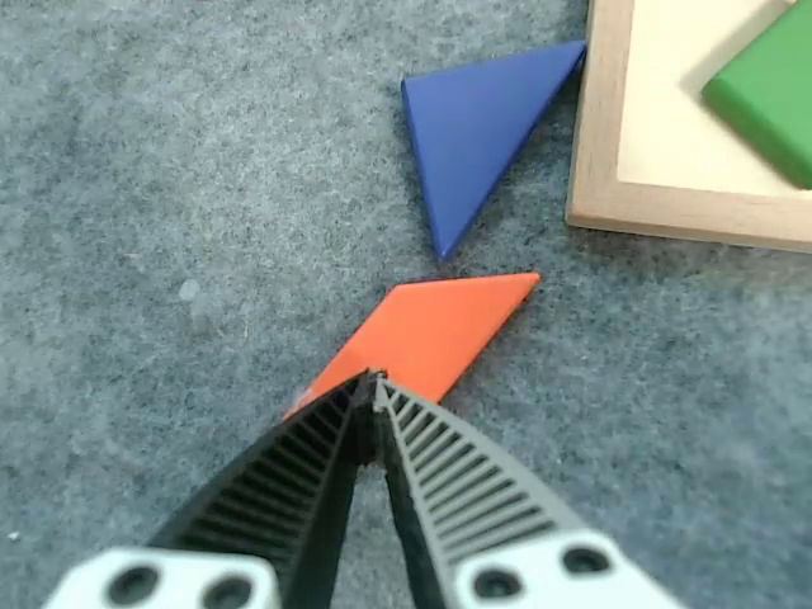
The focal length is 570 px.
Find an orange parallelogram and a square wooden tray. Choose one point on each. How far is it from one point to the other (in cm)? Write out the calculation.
Orange parallelogram: pixel (426, 330), depth ≈ 13.2 cm
Square wooden tray: pixel (661, 168), depth ≈ 13.9 cm
Offset in the image plane ≈ 6.9 cm
Depth offset = 13.9 - 13.2 = 0.7 cm
Distance = sqrt(offset in the image plane^2 + depth offset^2) = sqrt(6.9^2 + 0.7^2) = 6.9 cm
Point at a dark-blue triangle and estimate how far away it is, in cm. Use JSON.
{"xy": [472, 114], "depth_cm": 14.0}
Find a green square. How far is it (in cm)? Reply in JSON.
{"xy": [759, 94], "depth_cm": 13.1}
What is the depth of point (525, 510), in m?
0.08
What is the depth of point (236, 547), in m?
0.08
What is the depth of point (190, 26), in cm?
16.1
